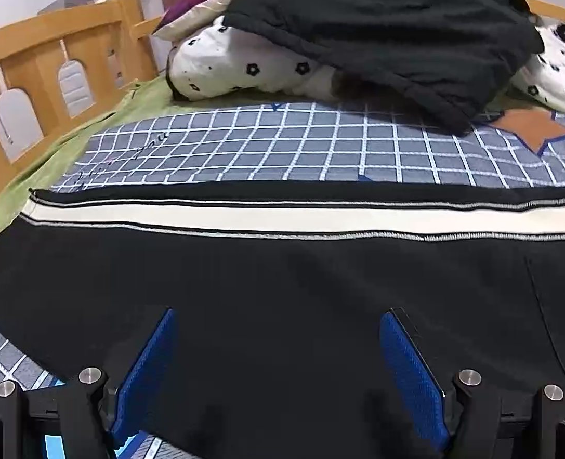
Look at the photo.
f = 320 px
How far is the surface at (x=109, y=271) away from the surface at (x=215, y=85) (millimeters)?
485
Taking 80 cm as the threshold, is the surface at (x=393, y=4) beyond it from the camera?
nope
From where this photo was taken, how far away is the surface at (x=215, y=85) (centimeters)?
61.3
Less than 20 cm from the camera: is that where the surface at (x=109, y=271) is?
nope
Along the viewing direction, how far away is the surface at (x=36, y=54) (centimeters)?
56.0
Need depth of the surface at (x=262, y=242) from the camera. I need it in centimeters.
27.1
